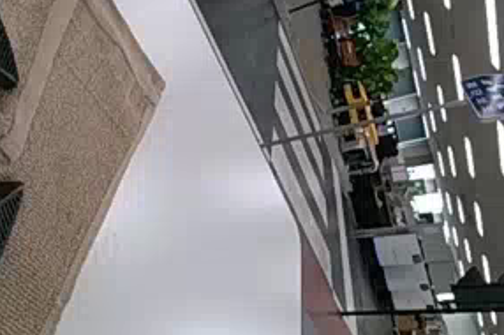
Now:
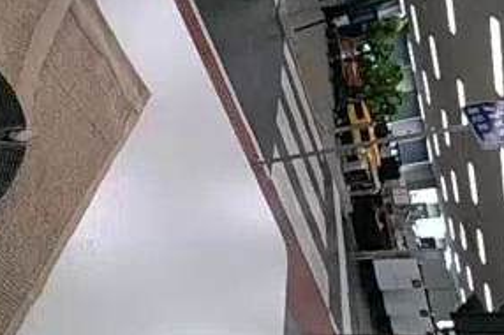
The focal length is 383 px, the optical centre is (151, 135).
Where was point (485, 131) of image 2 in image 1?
[484, 104]
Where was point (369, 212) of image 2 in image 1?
[368, 190]
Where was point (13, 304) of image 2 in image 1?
[43, 312]
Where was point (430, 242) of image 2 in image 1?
[429, 217]
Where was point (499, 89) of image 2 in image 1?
[495, 61]
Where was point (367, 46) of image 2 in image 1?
[361, 25]
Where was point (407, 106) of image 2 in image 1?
[403, 83]
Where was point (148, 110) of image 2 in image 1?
[164, 101]
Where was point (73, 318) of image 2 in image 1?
[102, 321]
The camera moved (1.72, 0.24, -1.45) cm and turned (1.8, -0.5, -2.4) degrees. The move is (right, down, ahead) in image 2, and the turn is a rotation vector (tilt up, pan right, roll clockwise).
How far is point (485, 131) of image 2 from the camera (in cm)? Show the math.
In image 1: (484, 104)
Lens distortion: small
With the camera's turn undone = (484, 104) rotated by (-1.8, 0.5, 2.4) degrees = (490, 130)
Shift in x = 490 - 485 = 5 px, too small to triangulate
Depth by eye ≈ 245.7 cm
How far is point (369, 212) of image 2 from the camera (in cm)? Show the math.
In image 1: (368, 190)
Lens distortion: small
With the camera's turn undone = (368, 190) rotated by (-1.8, 0.5, 2.4) degrees = (371, 212)
Shift in x = 371 - 369 = 2 px, too small to triangulate
Depth by eye ≈ 734.5 cm
